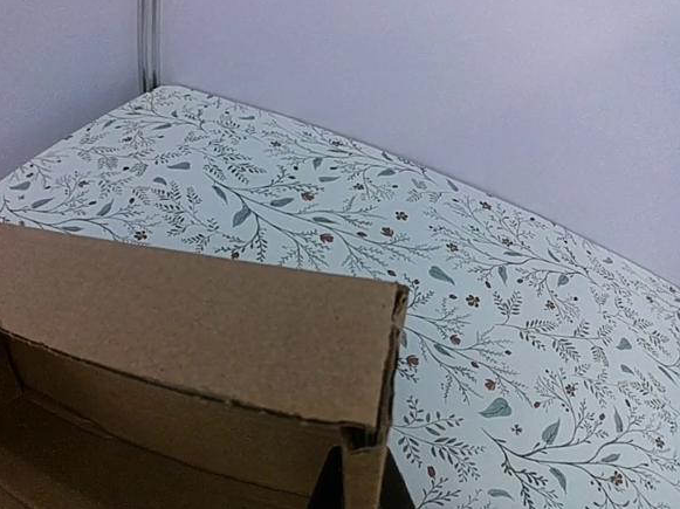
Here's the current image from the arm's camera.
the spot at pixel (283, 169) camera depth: 51.5 centimetres
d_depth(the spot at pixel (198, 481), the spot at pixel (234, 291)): 3.8 centimetres
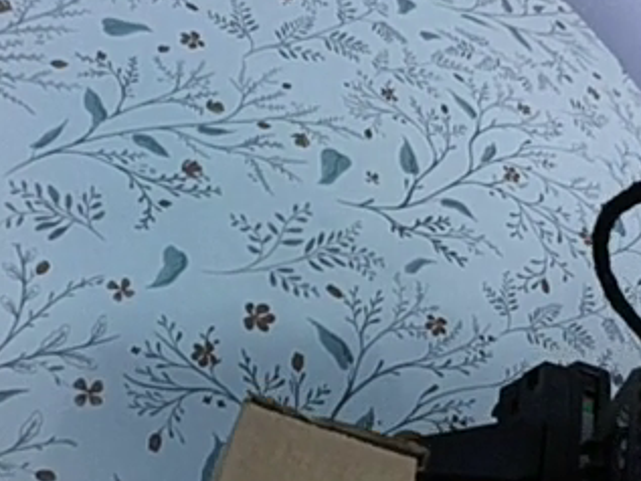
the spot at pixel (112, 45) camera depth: 40.2 centimetres
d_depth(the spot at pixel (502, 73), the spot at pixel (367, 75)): 8.3 centimetres
